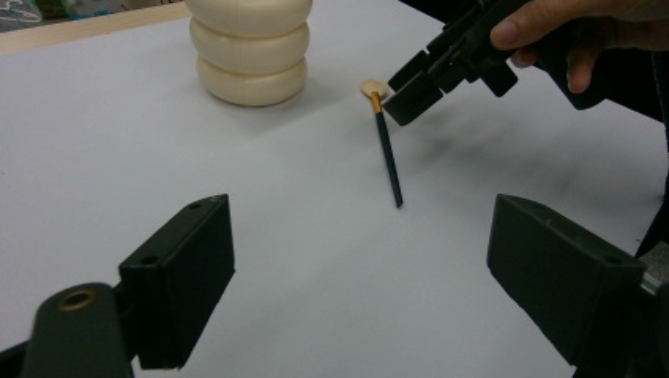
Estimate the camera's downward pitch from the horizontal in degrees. Approximately 48°.
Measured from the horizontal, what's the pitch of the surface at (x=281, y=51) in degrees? Approximately 83°.
